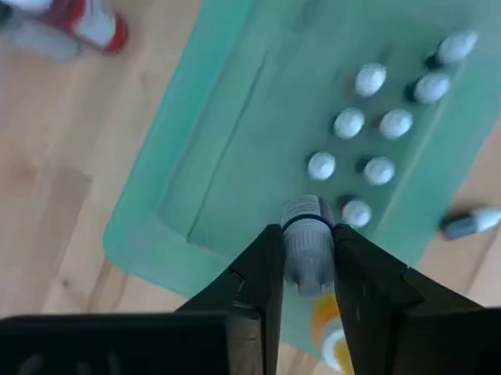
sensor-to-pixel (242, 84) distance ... 263 mm.
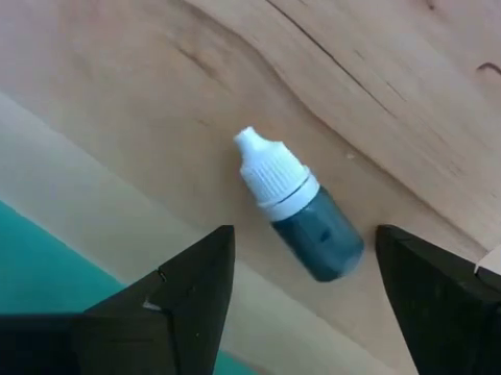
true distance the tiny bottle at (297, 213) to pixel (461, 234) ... 54 mm.
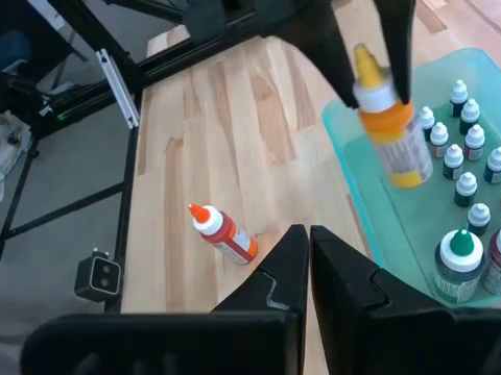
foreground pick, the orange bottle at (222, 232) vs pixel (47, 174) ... The orange bottle at (222, 232).
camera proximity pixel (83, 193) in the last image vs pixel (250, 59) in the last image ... Pixel (250, 59) in the last image.
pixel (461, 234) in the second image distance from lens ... 102 mm.
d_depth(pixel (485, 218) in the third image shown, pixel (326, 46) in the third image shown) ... 94 mm.
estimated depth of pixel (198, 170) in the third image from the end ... 275 mm.
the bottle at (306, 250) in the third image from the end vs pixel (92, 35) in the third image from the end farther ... Pixel (92, 35) in the third image from the end.
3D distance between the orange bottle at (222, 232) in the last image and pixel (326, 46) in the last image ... 216 mm.
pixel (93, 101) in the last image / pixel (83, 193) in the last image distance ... 1518 mm.
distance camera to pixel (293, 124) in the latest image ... 497 mm.
